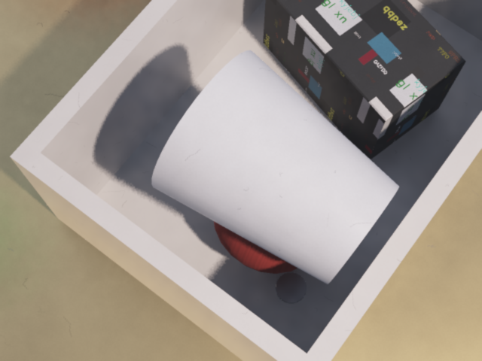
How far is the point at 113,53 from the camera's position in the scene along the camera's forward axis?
452 millimetres

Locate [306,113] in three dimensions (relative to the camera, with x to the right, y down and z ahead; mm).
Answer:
(33, -34, 405)

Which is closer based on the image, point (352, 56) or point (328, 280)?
point (328, 280)

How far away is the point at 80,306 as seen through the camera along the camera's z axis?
526 millimetres

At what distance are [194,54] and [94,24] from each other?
9.7 centimetres

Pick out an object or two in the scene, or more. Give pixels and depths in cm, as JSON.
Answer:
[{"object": "cup", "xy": [273, 170], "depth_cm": 38.8}]

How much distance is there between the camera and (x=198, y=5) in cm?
49.6

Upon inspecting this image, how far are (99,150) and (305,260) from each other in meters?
0.167

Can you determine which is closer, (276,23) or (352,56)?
(352,56)

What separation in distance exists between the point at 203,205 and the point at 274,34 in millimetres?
190

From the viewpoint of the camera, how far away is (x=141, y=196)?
548mm

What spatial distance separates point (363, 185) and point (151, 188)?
0.649ft

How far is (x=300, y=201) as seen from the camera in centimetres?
38.9

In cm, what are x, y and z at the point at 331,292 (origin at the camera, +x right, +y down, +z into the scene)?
(6.0, 7.3, 52.7)

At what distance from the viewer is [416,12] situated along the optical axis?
51.0 cm

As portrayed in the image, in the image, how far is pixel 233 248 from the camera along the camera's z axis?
483mm

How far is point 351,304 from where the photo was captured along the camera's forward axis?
0.407 m

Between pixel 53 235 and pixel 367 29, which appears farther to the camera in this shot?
pixel 53 235
